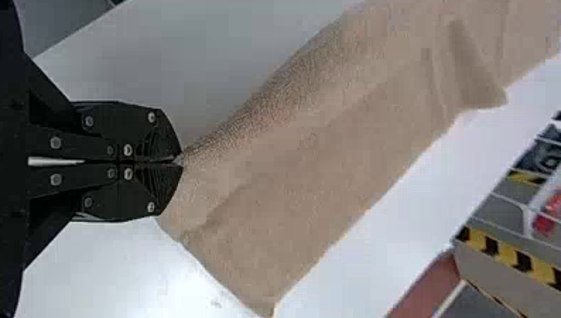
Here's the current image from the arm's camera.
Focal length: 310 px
depth reading for the towel at (x=320, y=167):
369 mm.
farther object (the surface at (x=526, y=142) | the surface at (x=372, y=99)):
The surface at (x=526, y=142).
the surface at (x=526, y=142) distance from the surface at (x=372, y=99):
488 mm.
d(the surface at (x=424, y=134), the towel at (x=320, y=167)):
189 mm.
farther from camera (the surface at (x=435, y=290) vs the surface at (x=424, y=134)):
The surface at (x=435, y=290).
